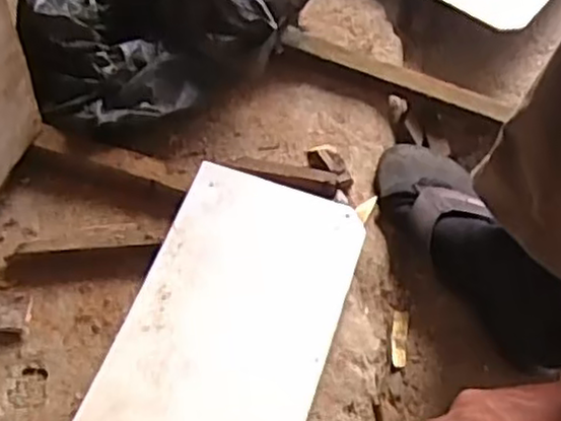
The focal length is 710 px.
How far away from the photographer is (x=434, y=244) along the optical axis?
679 millimetres

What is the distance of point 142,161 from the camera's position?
704mm

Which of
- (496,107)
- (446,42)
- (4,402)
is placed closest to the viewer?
(4,402)

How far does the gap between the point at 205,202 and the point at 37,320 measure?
185 mm

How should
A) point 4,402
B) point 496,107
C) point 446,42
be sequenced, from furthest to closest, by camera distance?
point 446,42
point 496,107
point 4,402

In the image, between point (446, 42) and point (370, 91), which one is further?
point (446, 42)

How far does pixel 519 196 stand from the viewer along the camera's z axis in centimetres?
57.8

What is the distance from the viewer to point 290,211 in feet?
2.250

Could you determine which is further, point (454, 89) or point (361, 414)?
point (454, 89)

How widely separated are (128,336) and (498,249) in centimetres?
34.6

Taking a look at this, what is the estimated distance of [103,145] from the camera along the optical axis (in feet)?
2.304

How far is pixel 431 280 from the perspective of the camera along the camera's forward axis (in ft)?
2.223

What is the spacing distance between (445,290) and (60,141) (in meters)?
0.402

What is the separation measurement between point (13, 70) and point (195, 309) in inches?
10.32

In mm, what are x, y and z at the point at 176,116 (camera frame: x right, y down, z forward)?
(-105, -94, 724)

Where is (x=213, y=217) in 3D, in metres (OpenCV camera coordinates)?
(-0.063, 0.007, 0.672)

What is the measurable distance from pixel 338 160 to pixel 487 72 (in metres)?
0.285

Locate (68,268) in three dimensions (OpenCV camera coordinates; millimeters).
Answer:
(-195, 54, 656)

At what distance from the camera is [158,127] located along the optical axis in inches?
28.60

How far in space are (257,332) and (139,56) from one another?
31.1 cm

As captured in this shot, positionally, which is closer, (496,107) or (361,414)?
(361,414)

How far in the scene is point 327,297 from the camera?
2.093 ft

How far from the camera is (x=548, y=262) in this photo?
585 millimetres
